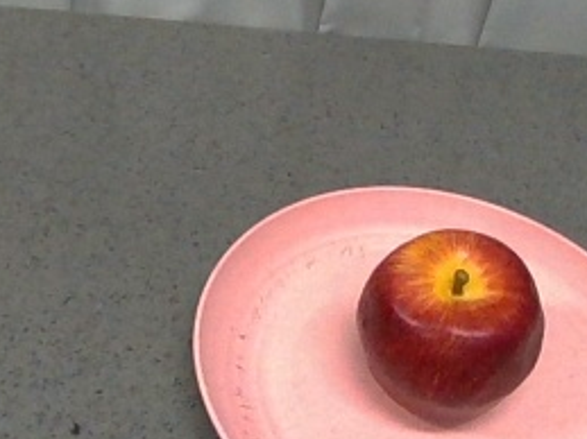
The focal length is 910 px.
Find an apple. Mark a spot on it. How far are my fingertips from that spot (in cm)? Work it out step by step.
Where the fingertips would meet: at (307, 265), depth ~ 10.2 cm
Apple: at (452, 320), depth ~ 37.7 cm
Forward = object depth - fingertip depth = 37.7 - 10.2 = 27.5 cm
Right of the fingertips ~ 8.8 cm
Down from the fingertips ~ 7.3 cm
Total distance = sqrt(forward**2 + right**2 + down**2) = sqrt(27.5**2 + 8.8**2 + 7.3**2) = 29.8 cm
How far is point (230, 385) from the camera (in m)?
0.417
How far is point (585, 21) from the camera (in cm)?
70.1
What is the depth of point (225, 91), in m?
0.648
